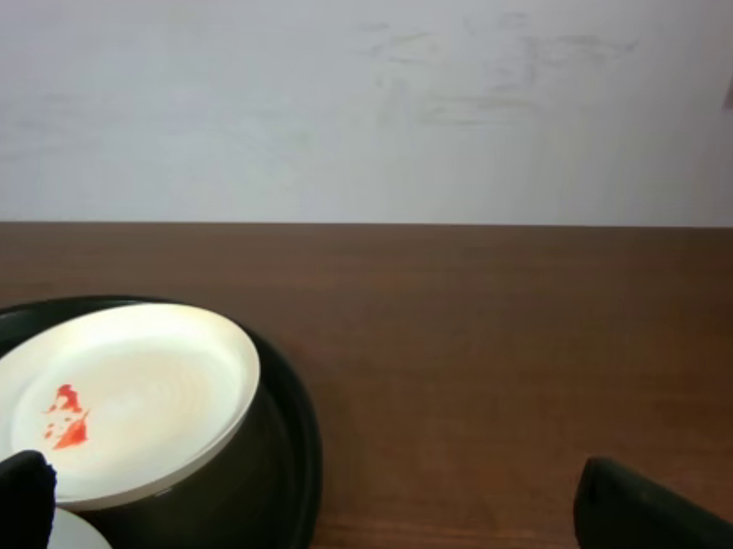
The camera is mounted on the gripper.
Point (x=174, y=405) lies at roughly 35.2 cm from the camera.
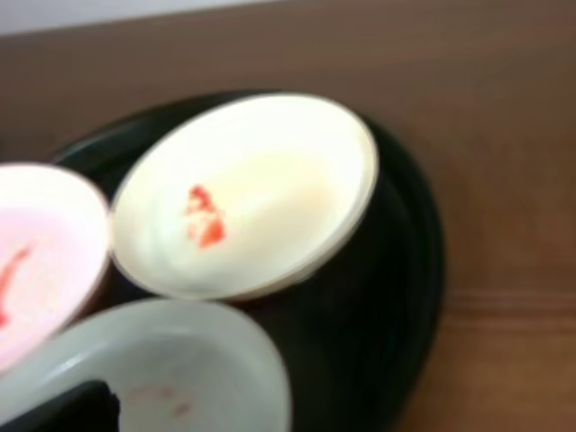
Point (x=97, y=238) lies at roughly 38.3 cm from the camera.
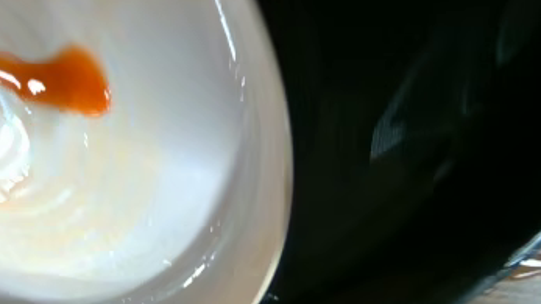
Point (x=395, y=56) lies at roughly 11.1 cm from the camera.
